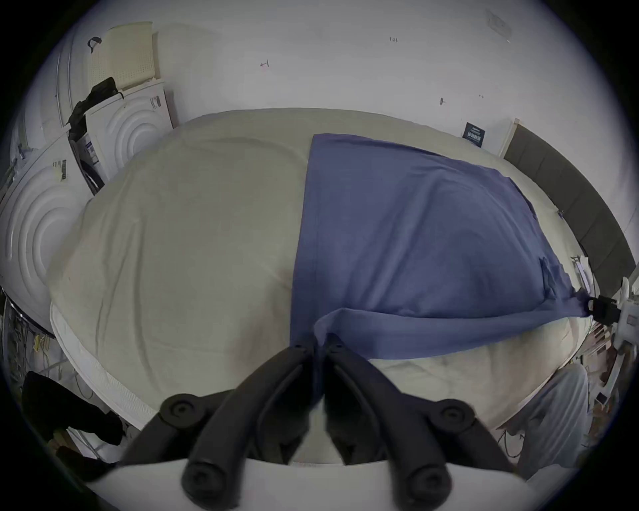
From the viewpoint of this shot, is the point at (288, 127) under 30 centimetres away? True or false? false
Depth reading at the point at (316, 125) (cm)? 48.2 centimetres
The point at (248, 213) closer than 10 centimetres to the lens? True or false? false
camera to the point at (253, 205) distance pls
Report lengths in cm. 24.1 centimetres
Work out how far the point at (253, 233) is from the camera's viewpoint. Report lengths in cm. 21.5 centimetres
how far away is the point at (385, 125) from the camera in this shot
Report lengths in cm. 57.5 centimetres
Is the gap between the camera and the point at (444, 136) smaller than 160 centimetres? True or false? true
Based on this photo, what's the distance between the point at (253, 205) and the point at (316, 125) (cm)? 41.1 centimetres
